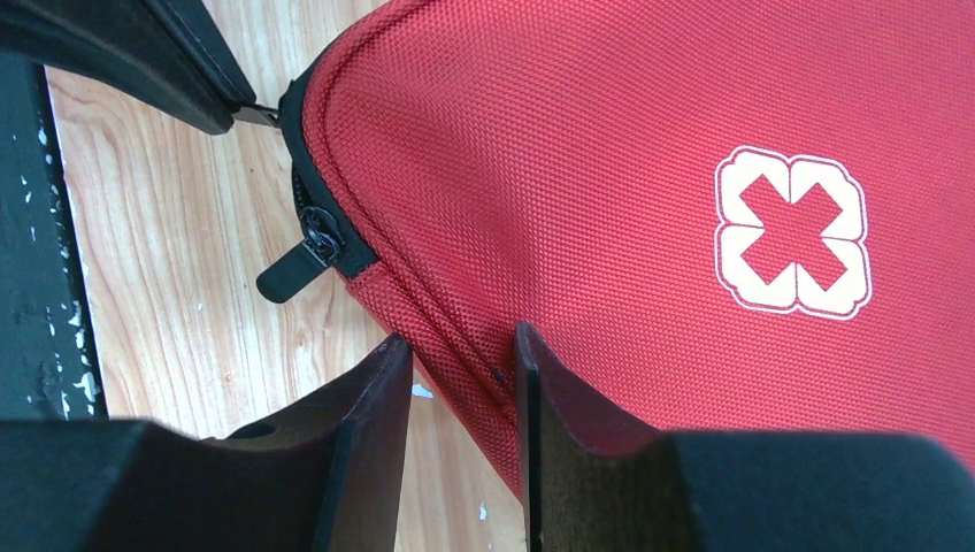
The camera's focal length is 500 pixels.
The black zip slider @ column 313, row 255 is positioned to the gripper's left.
